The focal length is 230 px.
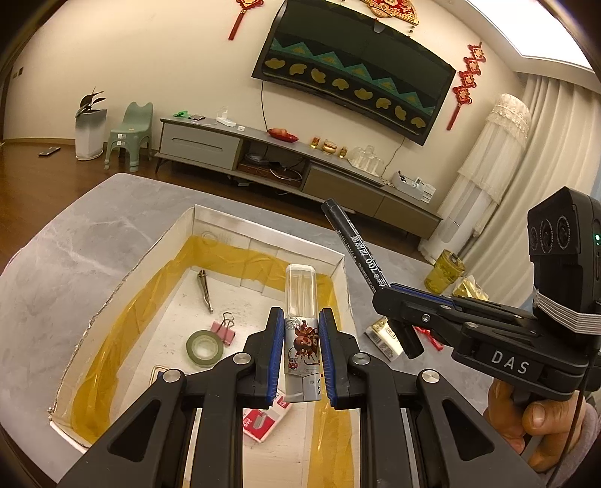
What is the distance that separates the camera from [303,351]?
11.2 centimetres

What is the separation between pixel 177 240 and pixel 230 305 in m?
0.13

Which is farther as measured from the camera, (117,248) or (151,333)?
(117,248)

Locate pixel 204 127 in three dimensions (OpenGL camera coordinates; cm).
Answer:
(-63.7, 84.5, -126.5)

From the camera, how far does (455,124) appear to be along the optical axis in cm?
146.9

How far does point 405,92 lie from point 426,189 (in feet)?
2.88

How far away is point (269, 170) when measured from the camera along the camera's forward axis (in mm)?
1530

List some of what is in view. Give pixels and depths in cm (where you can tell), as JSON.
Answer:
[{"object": "gold wrapper", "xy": [470, 289], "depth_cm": 57.7}, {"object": "black marker", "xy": [353, 248], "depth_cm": 16.2}, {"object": "long TV cabinet", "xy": [301, 158]}, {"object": "green tape roll", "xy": [205, 347], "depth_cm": 25.5}, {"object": "metal clip", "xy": [205, 287], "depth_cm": 32.3}, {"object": "white box", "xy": [263, 230], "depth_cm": 30.1}]

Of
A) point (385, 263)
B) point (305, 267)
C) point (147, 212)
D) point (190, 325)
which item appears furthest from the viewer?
point (385, 263)

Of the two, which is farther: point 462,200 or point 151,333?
point 462,200

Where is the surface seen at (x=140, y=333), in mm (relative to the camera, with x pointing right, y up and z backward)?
(-183, -90, -207)

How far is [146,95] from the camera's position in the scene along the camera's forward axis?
1276mm

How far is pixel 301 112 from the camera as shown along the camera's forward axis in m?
1.51

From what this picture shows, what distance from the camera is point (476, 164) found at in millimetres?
1357

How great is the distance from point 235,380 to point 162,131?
1.77 metres

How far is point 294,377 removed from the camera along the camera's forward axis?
0.356 feet

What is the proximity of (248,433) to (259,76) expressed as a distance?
5.959ft

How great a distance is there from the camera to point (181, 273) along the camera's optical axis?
31.7 cm
